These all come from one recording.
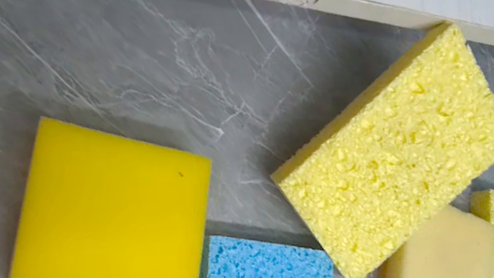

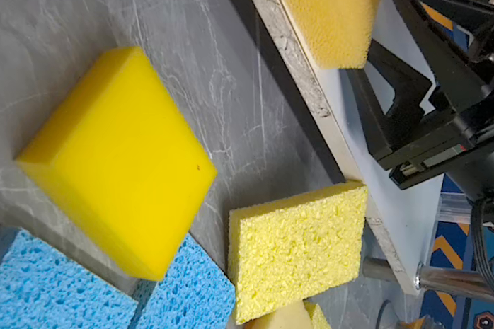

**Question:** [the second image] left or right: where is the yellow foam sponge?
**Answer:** left

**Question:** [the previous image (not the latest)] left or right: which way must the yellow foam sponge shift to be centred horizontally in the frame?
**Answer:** left

